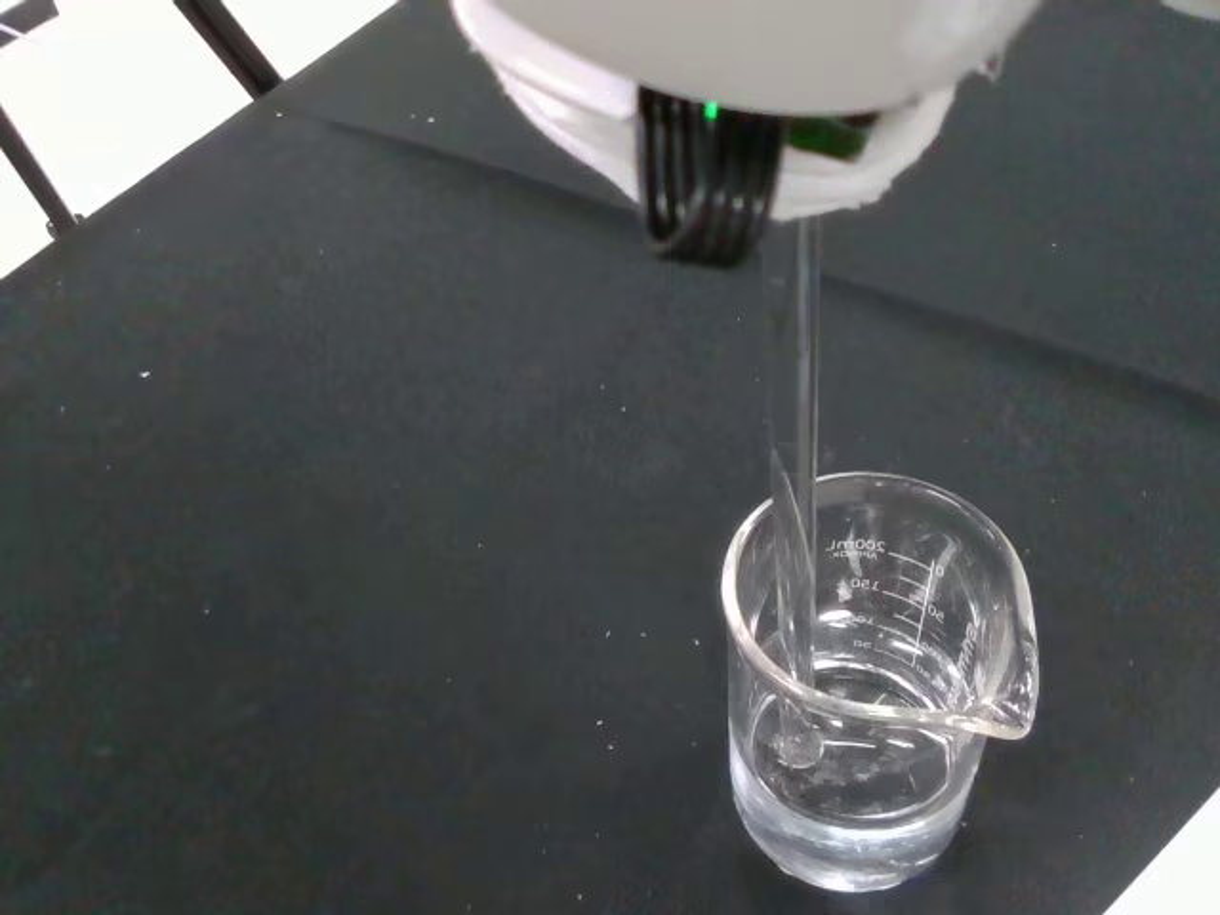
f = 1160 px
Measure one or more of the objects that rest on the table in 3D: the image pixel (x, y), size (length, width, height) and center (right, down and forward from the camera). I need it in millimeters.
- clear glass beaker: [854, 778]; [69, 65, 99]; [63, 61, 300] mm

